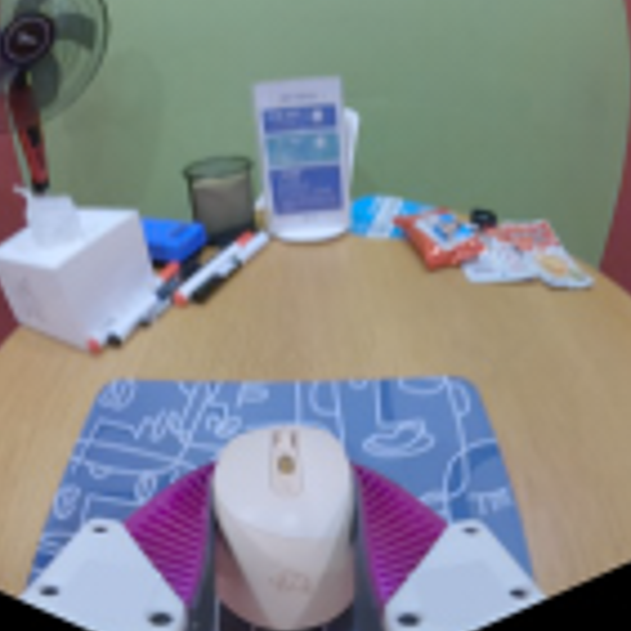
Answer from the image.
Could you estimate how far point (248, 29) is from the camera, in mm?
917 millimeters

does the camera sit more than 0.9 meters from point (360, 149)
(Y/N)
Y

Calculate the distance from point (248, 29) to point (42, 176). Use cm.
72.3 centimeters

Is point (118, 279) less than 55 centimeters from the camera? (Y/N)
Y

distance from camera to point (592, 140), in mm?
1083 millimeters

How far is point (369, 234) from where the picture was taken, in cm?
50.3 centimeters

